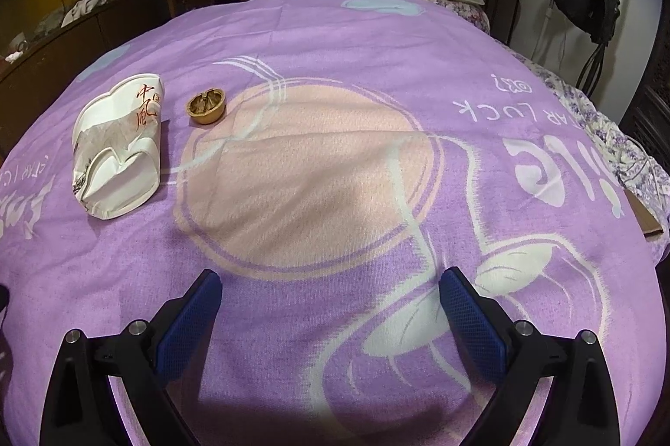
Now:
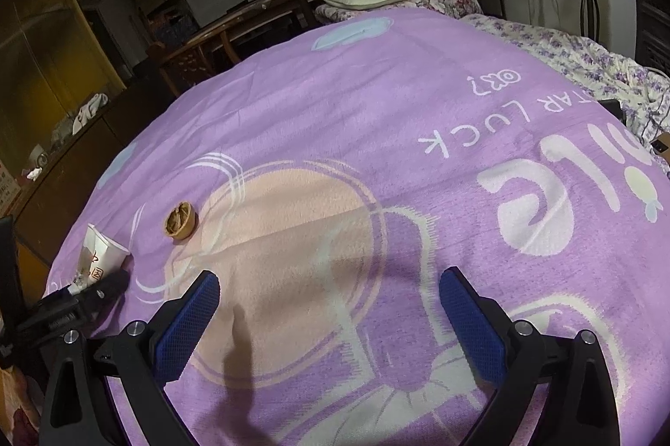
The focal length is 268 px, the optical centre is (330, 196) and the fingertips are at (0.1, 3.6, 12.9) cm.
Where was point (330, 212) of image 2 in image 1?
[384, 127]
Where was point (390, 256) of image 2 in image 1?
[447, 167]
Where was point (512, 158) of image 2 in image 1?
[524, 139]
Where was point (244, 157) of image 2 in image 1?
[283, 68]
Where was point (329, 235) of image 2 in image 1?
[393, 142]
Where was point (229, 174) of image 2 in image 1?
[266, 78]
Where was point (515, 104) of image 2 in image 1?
[527, 106]
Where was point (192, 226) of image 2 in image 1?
[220, 113]
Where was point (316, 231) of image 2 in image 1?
[378, 138]
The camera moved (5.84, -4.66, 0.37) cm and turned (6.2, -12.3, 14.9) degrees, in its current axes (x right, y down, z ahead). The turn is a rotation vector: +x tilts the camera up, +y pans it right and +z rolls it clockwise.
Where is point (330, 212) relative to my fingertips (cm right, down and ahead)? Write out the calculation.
Match in image 1: (384, 127)
Lens distortion: small
Without the rotation = (384, 127) rotated by (-6.2, 12.3, -14.9) degrees = (428, 134)
Shift in x = 428 − 330 = 98 px
Pixels from centre = 428 − 330 = 98 px
Depth = (focal length × move right − pixels from centre × move ahead) ÷ shift = (268 × 5.84 − 98 × 0.37) ÷ 98 = (1565.12 − 36.26) ÷ 98 = 1528.86 ÷ 98 = 15.6 cm
Right of the camera = (x − centre x) × depth ÷ focal length = (330 − 330) × 15.6 ÷ 268 = 0.0 cm
Down from the camera = (y − centre y) × depth ÷ focal length = (212 − 196) × 15.6 ÷ 268 = 0.9 cm
From the fingertips = (right, down, depth) − fingertips = (0.0, 0.9, 15.6) − (0.1, 3.6, 12.9) = (-0.1, -2.7, 2.7) cm
Is that point where the fingertips would close? no
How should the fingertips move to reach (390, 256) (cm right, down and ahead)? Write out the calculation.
Match in image 1: (447, 167)
Lens distortion: small
Without the rotation = (447, 167) rotated by (-6.2, 12.3, -14.9) degrees = (512, 154)
Shift in x = 512 − 390 = 122 px
Pixels from centre = 512 − 330 = 182 px
Depth = (focal length × move right − pixels from centre × move ahead) ÷ shift = (268 × 5.84 − 182 × 0.37) ÷ 122 = (1565.12 − 67.34) ÷ 122 = 1497.78 ÷ 122 = 12.3 cm
Right of the camera ≈ 2.9 cm
Down from the camera ≈ 2.9 cm
From the fingertips = (right, down, depth) − fingertips = (2.9, 2.9, 12.3) − (0.1, 3.6, 12.9) = (2.8, -0.7, -0.6) cm
Is that point where the fingertips would close? maybe
